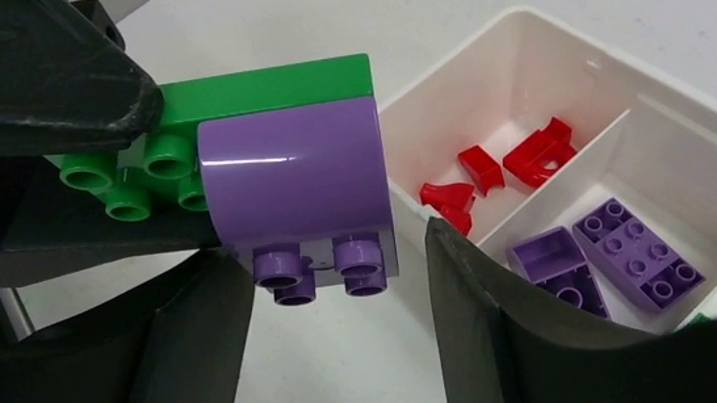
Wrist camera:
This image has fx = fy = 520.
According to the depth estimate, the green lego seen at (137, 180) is 4 inches from the camera.
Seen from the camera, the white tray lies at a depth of 11 inches.
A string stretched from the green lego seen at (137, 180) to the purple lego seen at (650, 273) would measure 10 inches.
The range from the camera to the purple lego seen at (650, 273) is 11 inches.
